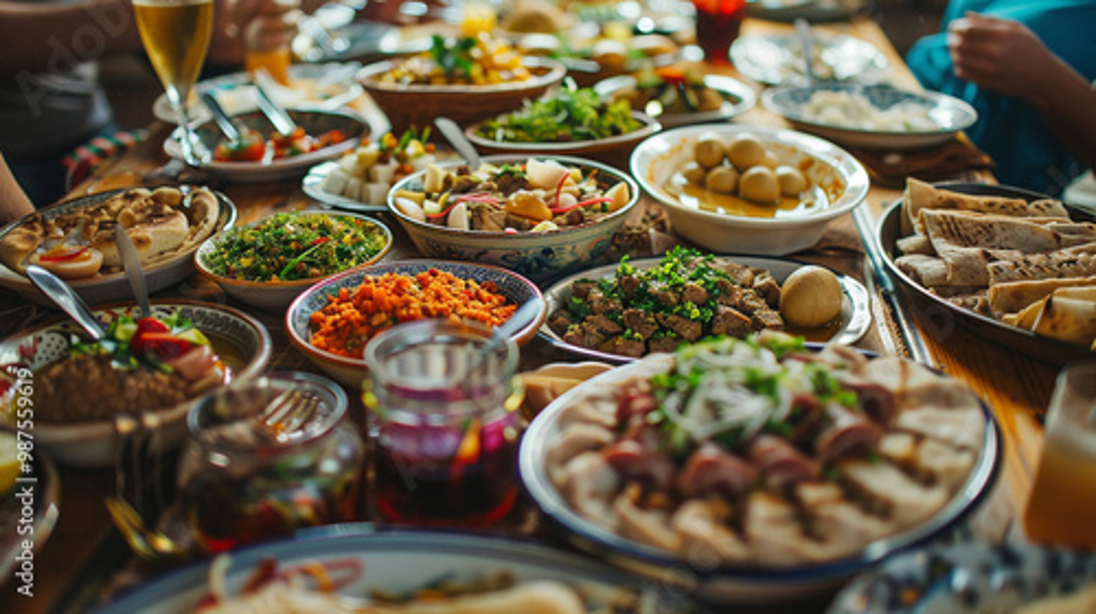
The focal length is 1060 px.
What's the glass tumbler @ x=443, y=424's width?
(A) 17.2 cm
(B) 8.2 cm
B
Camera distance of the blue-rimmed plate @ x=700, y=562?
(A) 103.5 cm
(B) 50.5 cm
B
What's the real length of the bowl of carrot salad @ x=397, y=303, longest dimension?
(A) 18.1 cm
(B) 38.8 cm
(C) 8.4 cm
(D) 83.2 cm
A
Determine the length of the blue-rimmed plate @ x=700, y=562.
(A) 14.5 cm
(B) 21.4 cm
B
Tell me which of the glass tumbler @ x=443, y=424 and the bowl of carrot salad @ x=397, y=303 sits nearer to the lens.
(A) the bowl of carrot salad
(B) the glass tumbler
B
